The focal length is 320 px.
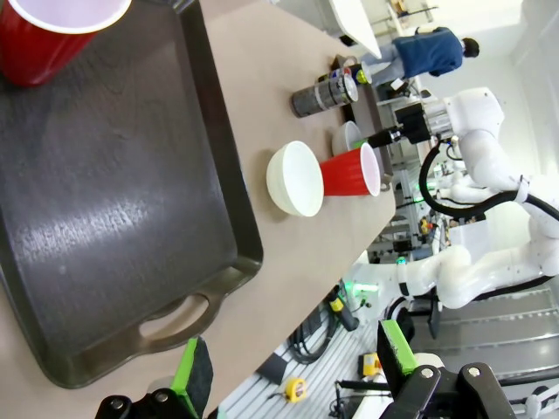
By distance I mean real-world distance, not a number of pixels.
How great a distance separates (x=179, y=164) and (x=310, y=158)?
0.703 feet

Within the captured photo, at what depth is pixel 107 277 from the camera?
0.254 metres

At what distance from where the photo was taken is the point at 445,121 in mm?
536

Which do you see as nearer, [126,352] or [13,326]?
[13,326]

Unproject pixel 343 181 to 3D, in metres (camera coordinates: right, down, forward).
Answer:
(0.120, -0.060, 0.525)

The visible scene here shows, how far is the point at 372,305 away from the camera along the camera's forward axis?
0.975 m

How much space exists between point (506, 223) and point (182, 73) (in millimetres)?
4237

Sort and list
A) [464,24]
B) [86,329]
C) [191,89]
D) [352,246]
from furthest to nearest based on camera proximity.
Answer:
[464,24], [352,246], [191,89], [86,329]

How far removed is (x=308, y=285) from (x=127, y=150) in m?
0.372

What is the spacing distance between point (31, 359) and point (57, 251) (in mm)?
92

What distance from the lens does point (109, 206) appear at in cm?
26.4

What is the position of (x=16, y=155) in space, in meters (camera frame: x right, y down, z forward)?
(-0.203, -0.048, 0.189)

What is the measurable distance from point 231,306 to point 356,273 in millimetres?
718

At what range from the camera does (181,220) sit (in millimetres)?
336

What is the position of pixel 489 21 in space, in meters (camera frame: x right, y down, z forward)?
(2.483, -2.235, 2.508)

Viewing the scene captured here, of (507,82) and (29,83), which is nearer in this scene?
(29,83)

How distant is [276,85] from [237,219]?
0.856ft

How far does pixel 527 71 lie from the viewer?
109.36 inches

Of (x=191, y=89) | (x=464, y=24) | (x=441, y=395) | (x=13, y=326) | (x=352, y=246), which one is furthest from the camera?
(x=464, y=24)

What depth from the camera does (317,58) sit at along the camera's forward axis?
67.7 cm

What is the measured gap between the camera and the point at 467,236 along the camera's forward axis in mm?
2683

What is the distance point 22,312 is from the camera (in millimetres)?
176

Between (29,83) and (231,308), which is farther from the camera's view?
(231,308)
